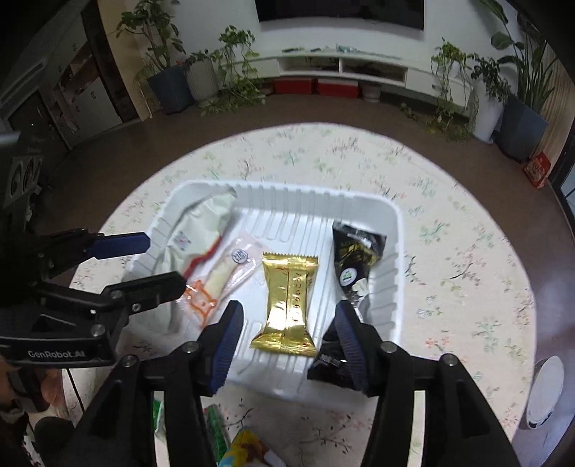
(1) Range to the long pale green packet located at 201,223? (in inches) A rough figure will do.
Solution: 8 inches
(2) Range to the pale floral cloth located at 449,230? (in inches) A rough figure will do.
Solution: 9 inches
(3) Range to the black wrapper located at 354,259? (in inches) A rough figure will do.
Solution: 7 inches
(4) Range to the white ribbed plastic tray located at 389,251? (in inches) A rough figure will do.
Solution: 7 inches
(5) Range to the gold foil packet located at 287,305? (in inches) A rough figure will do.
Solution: 7 inches
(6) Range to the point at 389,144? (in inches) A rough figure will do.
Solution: 12 inches
